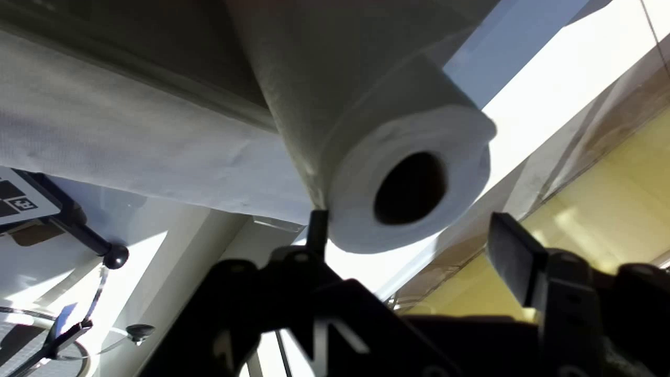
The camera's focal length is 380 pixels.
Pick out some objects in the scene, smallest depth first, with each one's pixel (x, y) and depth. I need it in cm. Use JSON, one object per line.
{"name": "white paper towel roll", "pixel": [378, 137], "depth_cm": 15.1}
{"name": "black and white device", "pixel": [27, 199], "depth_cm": 32.0}
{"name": "black suction cup", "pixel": [138, 333], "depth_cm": 48.7}

